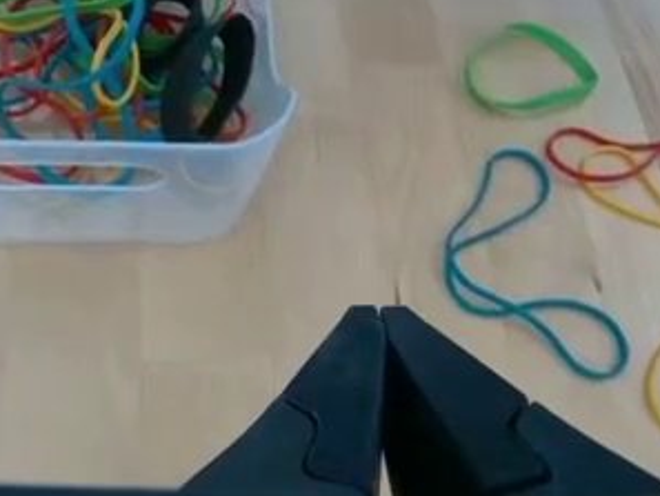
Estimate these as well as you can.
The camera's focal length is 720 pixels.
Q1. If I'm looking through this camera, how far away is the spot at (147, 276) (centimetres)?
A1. 26.7 cm

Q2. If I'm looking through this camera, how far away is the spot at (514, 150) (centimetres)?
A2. 32.7 cm

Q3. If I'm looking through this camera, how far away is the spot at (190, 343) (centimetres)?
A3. 25.9 cm

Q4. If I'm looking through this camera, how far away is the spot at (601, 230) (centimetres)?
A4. 31.7 cm

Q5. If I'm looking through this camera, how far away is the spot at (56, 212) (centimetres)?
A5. 23.9 cm

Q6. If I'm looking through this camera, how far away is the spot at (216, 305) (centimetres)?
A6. 26.8 cm

